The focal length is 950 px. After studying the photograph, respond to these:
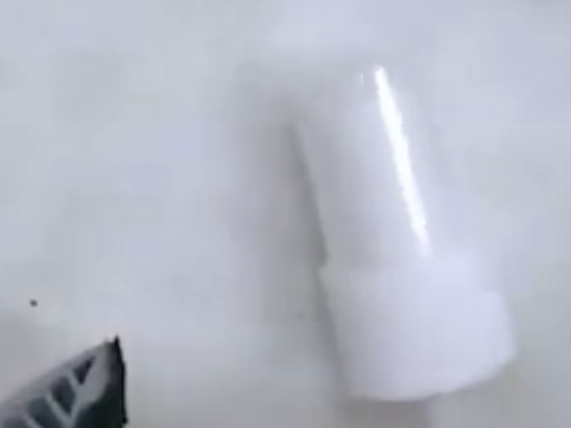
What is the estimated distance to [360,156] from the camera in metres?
0.13

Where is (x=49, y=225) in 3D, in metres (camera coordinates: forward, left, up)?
(0.137, 0.035, -0.002)

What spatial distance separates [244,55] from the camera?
0.13 metres

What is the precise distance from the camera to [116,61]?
0.430 feet

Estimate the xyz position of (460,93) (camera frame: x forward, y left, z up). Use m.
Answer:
(0.135, -0.024, 0.017)

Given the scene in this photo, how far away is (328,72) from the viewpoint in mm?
133

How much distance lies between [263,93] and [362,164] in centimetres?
1.7

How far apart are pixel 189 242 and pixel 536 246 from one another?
0.166 ft

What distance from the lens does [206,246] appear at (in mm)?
138

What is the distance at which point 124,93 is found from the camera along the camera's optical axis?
0.13 meters

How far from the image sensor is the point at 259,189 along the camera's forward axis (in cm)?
13.6

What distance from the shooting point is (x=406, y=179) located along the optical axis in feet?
0.44

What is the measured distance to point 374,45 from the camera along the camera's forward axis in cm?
13.2

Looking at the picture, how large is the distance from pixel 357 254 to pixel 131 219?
0.03m

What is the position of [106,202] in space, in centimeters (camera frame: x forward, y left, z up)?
(13.7, 2.6, 0.2)

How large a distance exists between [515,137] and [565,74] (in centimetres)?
1.1

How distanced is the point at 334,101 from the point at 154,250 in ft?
0.11
